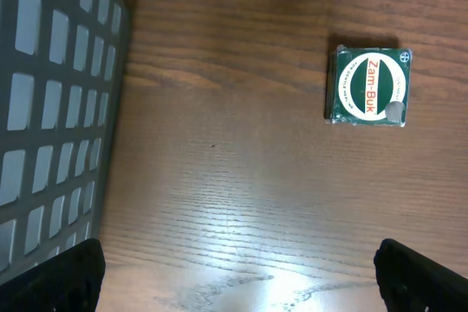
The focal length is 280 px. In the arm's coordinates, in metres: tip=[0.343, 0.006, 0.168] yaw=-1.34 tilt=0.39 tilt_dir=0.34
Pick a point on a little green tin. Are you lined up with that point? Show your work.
Little green tin: at (369, 86)
Going straight down, the gripper lands at: (244, 178)
Offset right in the image ≈ 0.105 m
Offset up in the image ≈ 0.083 m
Image right, in the arm's axes = (cos(yaw), sin(yaw)) = (cos(-1.34), sin(-1.34)) = (0.229, -0.973)
Image up, in the arm's axes = (-sin(yaw), cos(yaw)) = (0.973, 0.229)
Move = offset right × image right + offset up × image up = 0.105 × (0.229, -0.973) + 0.083 × (0.973, 0.229) = (0.105, -0.083) m
Target = tip + move = (0.343, 0.006) + (0.105, -0.083) = (0.448, -0.077) m
Distance to move = √(0.105² + (-0.083)²) = 0.134 m
Lined up (within 0.02 m)? 0.134 ≥ 0.02, so no
